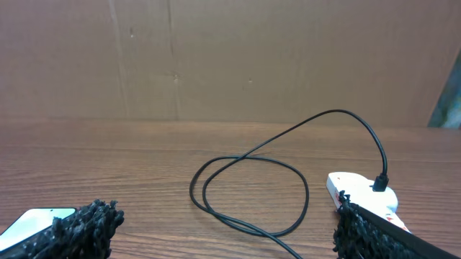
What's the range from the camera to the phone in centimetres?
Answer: 31.8 cm or so.
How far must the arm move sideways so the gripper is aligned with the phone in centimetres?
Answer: It's 26.7 cm left.
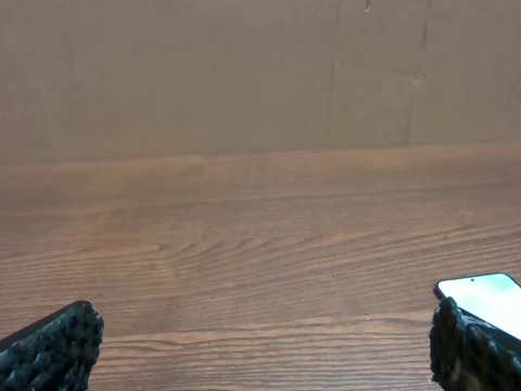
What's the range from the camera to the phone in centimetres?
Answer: 31.6 cm or so.
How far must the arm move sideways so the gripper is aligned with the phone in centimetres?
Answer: It's 19.9 cm right.
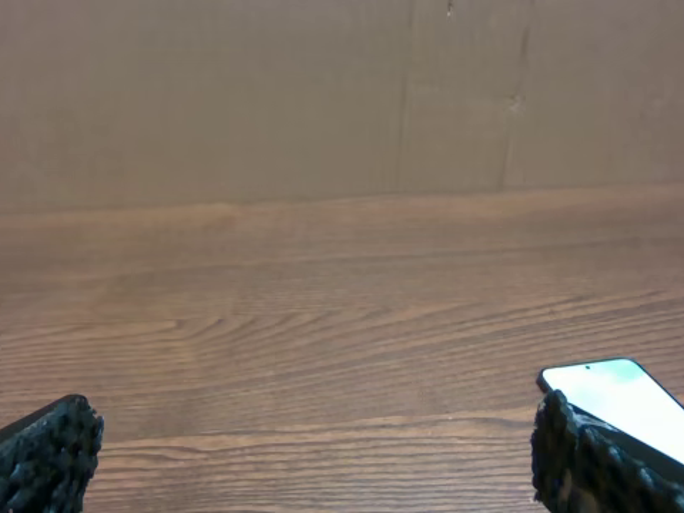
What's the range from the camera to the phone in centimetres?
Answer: 31.6 cm or so.
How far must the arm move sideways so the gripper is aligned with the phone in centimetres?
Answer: It's 19.9 cm right.
